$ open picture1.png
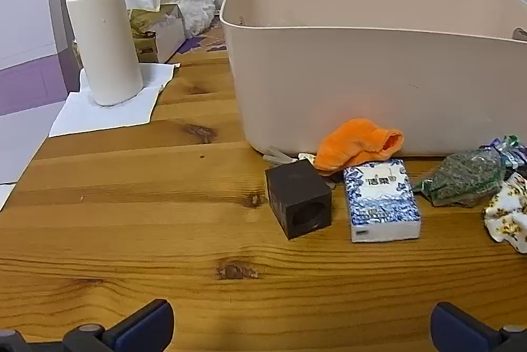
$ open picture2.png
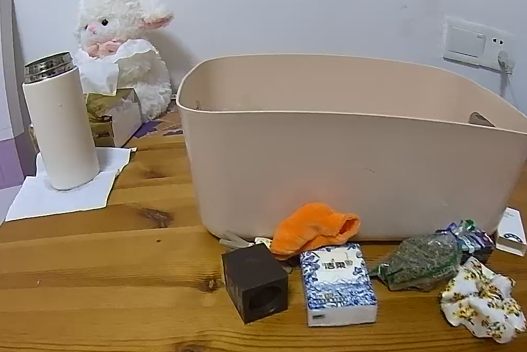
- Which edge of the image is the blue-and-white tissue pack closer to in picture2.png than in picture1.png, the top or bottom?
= bottom
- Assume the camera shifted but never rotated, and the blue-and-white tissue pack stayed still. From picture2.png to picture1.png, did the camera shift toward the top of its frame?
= no
